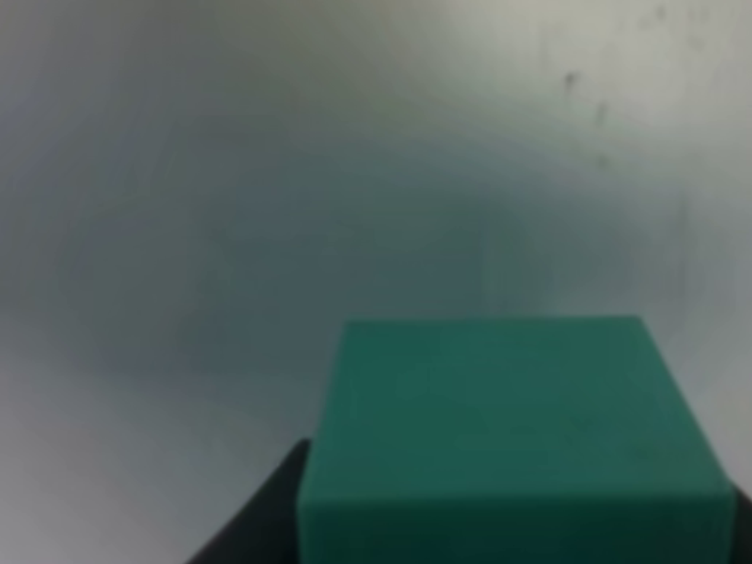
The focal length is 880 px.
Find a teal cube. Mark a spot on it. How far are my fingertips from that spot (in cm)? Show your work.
Where the fingertips would meet: pixel (498, 477), depth ≈ 12.4 cm
Teal cube: pixel (503, 461), depth ≈ 8.6 cm
Ahead = object depth - fingertip depth = 8.6 - 12.4 = -3.8 cm
Right of the fingertips ≈ -0.1 cm
Down from the fingertips ≈ -1.1 cm
Distance = √(ahead² + right² + down²) = √((-3.8)² + (-0.1)² + (-1.1)²) = 4.0 cm
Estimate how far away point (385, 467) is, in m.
0.085
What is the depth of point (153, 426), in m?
0.159
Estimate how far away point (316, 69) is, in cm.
14.1
